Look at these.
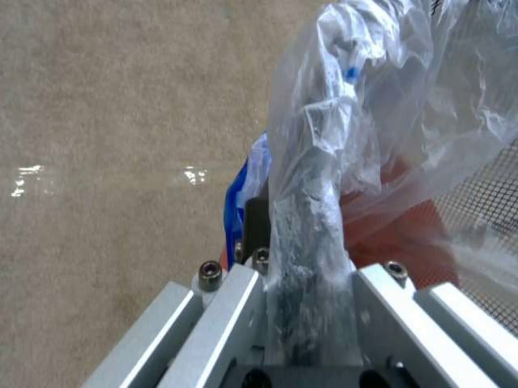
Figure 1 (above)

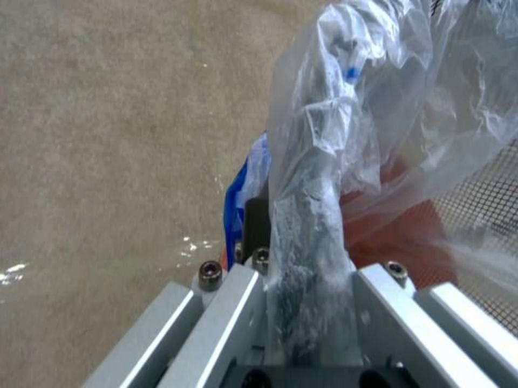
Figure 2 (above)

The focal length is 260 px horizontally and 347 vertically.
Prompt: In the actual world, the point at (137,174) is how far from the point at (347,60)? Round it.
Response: 0.46 m

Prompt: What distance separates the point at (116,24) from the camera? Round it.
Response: 0.59 m

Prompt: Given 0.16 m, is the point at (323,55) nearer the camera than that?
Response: Yes

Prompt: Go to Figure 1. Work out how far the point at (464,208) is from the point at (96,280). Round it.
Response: 0.47 m

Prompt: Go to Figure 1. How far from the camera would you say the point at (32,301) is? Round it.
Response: 0.37 m

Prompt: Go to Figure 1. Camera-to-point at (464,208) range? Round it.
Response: 0.20 m

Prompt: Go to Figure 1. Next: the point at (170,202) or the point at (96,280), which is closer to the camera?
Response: The point at (96,280)

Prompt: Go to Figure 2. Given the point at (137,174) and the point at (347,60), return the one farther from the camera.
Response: The point at (137,174)

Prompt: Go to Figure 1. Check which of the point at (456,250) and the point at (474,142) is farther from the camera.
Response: The point at (456,250)

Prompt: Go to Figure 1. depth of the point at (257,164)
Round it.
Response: 0.15 m

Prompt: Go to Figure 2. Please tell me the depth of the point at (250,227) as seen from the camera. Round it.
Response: 0.12 m

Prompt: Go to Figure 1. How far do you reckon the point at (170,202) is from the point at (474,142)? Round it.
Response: 0.46 m

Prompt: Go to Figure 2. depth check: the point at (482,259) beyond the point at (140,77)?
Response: No

